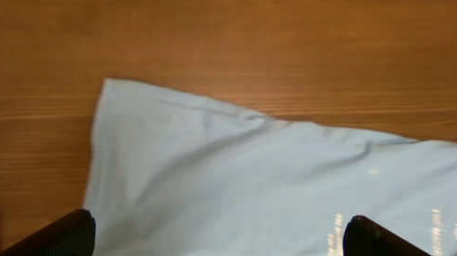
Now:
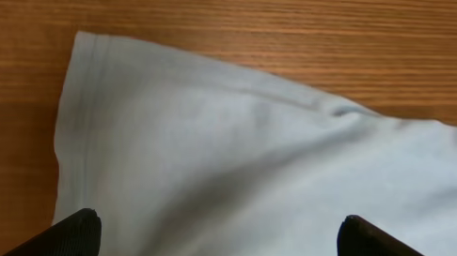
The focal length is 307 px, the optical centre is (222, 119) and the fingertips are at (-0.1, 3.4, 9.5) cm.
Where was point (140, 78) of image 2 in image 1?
[139, 103]
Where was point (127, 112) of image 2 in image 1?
[131, 122]
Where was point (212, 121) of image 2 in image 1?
[179, 125]
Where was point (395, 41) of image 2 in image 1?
[285, 78]
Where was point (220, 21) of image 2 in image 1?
[182, 70]
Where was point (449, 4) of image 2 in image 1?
[316, 57]
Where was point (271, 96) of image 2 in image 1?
[211, 110]
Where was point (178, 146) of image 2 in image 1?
[159, 140]
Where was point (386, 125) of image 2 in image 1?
[278, 124]
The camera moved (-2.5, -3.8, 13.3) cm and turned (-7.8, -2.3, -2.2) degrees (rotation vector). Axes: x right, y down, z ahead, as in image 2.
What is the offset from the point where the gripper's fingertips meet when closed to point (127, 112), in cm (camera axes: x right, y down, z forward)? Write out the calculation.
Same point in image 1: (131, 122)
Lens distortion: small
Without the rotation = (131, 122) rotated by (7.8, 2.3, 2.2) degrees = (144, 77)
Shift in y = 77 − 112 = -35 px
Pixels from centre = 77 − 119 = -42 px
Depth = (focal length × move down − pixels from centre × move ahead) ÷ shift = (307 × (-3.8) − (-42) × 13.3) ÷ (-35) = (-1166.6 − (-558.6)) ÷ (-35) = -608 ÷ (-35) = 17.4 cm
Right of the camera = (x − centre x) × depth ÷ focal length = (127 − 222) × 17.4 ÷ 307 = -5.4 cm
Down from the camera = (y − centre y) × depth ÷ focal length = (112 − 119) × 17.4 ÷ 307 = -0.4 cm
Offset = (right, down, depth) − fingertips = (-5.4, -0.4, 17.4) − (-0.1, 3.4, 9.5) = (-5.3, -3.8, 7.9) cm
Would the fingertips close on that exact spot? no
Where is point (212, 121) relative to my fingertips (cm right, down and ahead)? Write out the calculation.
Same point in image 1: (179, 125)
Lens distortion: small
Without the rotation = (179, 125) rotated by (7.8, 2.3, 2.2) degrees = (192, 82)
Shift in y = 82 − 121 = -39 px
Pixels from centre = 82 − 119 = -37 px
Depth = (focal length × move down − pixels from centre × move ahead) ÷ shift = (307 × (-3.8) − (-37) × 13.3) ÷ (-39) = (-1166.6 − (-492.1)) ÷ (-39) = -674.5 ÷ (-39) = 17.3 cm
Right of the camera = (x − centre x) × depth ÷ focal length = (212 − 222) × 17.3 ÷ 307 = -0.6 cm
Down from the camera = (y − centre y) × depth ÷ focal length = (121 − 119) × 17.3 ÷ 307 = 0.1 cm
Offset = (right, down, depth) − fingertips = (-0.6, 0.1, 17.3) − (-0.1, 3.4, 9.5) = (-0.5, -3.3, 7.8) cm
Would the fingertips close on that exact spot? no
